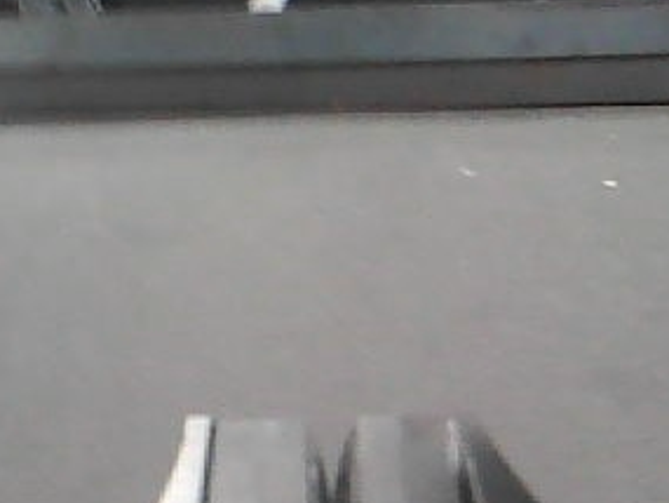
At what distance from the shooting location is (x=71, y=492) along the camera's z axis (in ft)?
1.416

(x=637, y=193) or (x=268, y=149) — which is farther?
(x=268, y=149)

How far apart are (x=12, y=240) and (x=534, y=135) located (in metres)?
0.394

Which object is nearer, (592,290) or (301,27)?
(592,290)

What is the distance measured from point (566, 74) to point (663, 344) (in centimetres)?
45.0

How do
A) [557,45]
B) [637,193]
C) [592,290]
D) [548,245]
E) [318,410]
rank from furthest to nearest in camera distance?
1. [557,45]
2. [637,193]
3. [548,245]
4. [592,290]
5. [318,410]

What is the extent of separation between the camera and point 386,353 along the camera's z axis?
1.739 ft

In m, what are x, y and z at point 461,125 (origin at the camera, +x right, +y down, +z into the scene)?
(0.098, -0.098, 0.898)

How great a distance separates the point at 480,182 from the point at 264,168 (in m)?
0.153

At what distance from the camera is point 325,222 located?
2.303ft

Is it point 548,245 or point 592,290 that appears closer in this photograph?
point 592,290

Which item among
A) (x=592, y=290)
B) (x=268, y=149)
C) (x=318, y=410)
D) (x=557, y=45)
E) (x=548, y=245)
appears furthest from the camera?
(x=557, y=45)

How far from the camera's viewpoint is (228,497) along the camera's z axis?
0.103m

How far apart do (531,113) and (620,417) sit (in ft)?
1.615

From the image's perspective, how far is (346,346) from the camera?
1.769 feet

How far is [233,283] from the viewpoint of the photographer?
616mm

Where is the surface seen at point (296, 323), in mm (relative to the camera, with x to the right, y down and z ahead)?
(-18, 35, 566)

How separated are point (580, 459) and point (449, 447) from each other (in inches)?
13.69

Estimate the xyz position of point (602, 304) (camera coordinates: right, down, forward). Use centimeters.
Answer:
(13.1, 2.6, 57.5)

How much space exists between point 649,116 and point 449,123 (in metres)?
0.156

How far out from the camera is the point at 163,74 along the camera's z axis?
953 mm

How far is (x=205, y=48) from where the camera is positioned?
37.06 inches

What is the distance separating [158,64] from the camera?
3.105 ft
